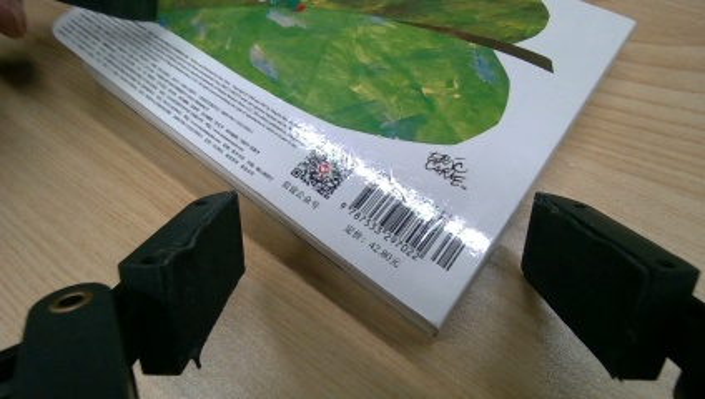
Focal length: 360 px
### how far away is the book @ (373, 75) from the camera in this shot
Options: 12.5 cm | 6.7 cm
12.5 cm

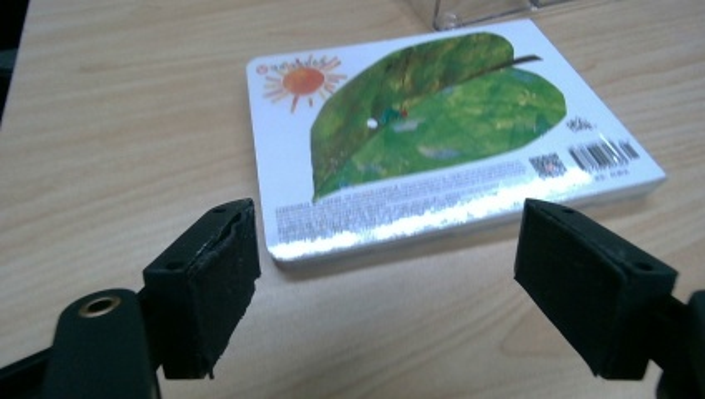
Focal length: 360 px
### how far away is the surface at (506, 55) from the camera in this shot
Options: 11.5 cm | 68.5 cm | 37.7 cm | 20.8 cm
20.8 cm

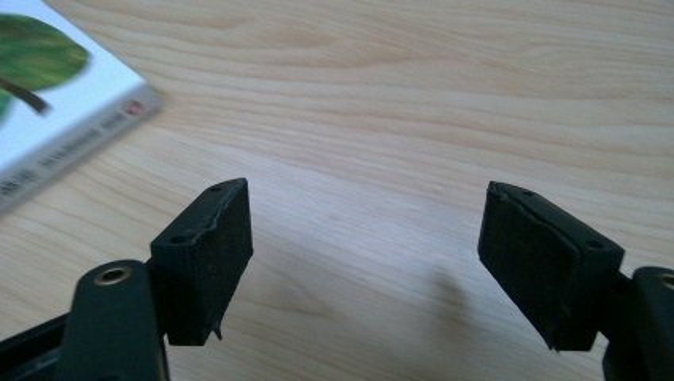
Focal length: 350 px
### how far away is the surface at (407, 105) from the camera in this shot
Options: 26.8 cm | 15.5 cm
15.5 cm

